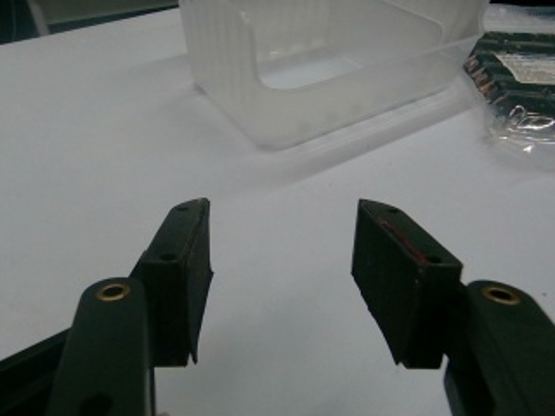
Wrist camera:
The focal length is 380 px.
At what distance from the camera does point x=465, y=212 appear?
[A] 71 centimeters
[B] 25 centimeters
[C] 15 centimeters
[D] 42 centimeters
B
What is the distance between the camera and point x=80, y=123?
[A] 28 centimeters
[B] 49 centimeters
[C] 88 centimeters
A
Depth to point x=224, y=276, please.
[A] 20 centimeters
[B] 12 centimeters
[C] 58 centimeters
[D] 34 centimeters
A
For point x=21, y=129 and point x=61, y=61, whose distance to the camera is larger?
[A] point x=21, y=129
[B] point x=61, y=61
B
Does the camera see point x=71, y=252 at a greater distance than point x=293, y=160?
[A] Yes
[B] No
B
